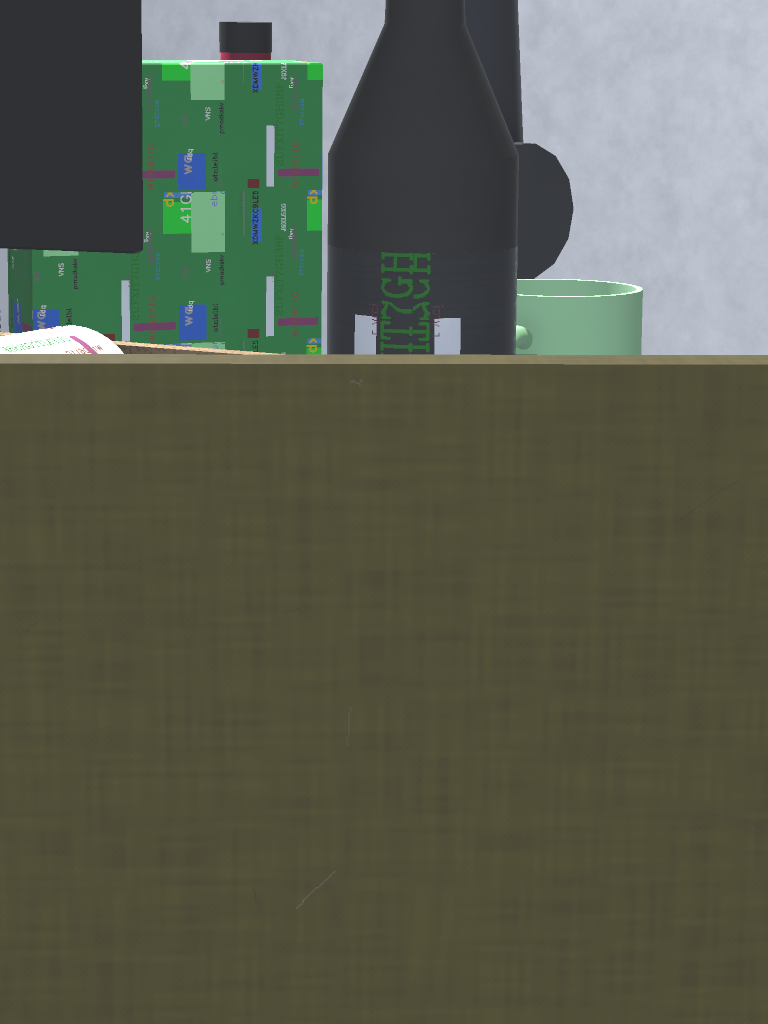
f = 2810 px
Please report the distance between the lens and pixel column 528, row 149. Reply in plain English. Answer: The camera is 60.3 inches from pixel column 528, row 149.
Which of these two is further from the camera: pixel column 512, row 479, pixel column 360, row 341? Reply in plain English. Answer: Pixel column 360, row 341 lies farther out.
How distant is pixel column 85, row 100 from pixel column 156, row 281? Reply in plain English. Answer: 15.4 inches
